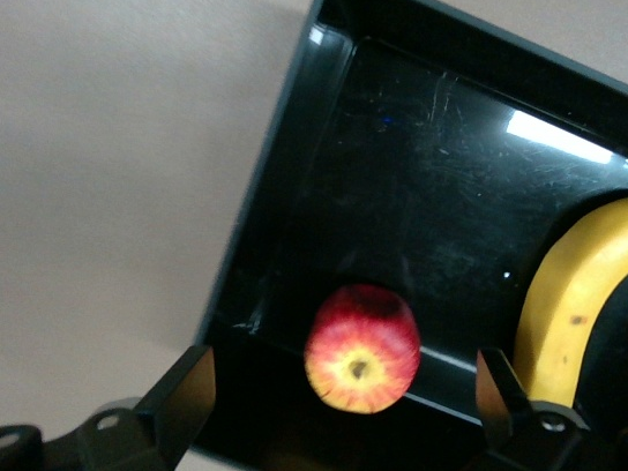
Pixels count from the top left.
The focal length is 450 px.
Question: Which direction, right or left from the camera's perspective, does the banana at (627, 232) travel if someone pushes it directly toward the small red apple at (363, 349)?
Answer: left

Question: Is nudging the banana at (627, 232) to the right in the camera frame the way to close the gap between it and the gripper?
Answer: no

